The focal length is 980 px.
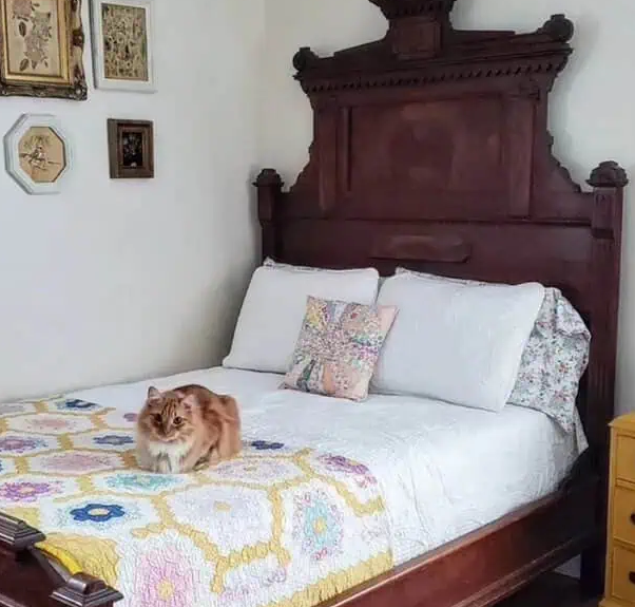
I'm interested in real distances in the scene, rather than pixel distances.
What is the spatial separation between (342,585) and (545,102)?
166 cm

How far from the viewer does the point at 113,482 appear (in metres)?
2.15

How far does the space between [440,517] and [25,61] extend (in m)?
1.87

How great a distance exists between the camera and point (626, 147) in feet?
9.80

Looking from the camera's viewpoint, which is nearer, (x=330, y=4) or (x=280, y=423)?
(x=280, y=423)

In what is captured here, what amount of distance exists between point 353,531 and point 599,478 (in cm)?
115

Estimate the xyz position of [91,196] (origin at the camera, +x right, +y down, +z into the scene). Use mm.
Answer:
(-763, -359, 3291)

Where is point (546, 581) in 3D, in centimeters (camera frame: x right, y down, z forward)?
(76, 92, 325)

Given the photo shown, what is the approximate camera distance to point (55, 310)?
3.21 meters

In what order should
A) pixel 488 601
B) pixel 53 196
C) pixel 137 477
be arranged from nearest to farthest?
pixel 137 477 → pixel 488 601 → pixel 53 196

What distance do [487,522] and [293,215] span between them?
1.51 meters

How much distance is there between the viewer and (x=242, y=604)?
1981mm

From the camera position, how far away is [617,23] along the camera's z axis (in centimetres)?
297

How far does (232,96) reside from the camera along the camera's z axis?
3741 mm

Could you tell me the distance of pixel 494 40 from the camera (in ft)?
10.2

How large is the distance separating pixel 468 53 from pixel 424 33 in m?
0.18

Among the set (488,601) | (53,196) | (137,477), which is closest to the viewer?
(137,477)

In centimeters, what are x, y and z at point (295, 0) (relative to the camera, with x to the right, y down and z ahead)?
(-8, -115, 374)

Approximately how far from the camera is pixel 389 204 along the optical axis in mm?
3457

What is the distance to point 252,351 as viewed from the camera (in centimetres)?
341

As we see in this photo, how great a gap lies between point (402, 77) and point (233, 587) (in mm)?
1975

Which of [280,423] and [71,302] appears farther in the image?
[71,302]

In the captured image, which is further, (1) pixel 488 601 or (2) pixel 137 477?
(1) pixel 488 601
